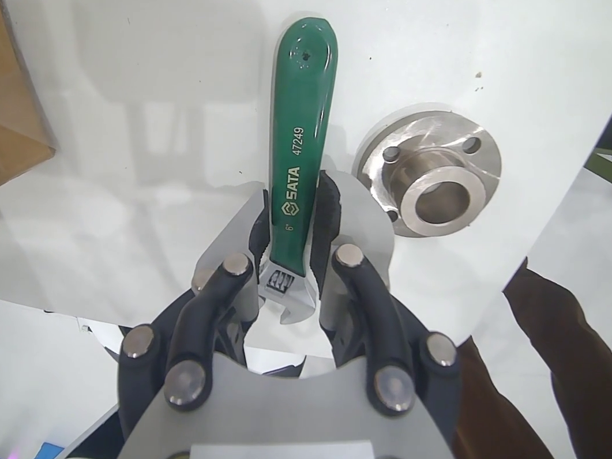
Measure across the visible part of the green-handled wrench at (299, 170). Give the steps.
Physical span ~ 2.0 cm
Edge pixels: (270, 168), (318, 172)
Span in pixels = sqrt((318 - 270)**2 + (172 - 168)**2) = 48 px
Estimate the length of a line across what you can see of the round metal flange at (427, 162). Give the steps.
Physical span ~ 4.7 cm
Edge pixels: (398, 119), (469, 223)
Span in pixels = sqrt((469 - 398)**2 + (223 - 119)**2) = 126 px
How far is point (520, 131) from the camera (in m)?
0.103
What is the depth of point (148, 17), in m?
0.100
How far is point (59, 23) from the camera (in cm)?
10.4
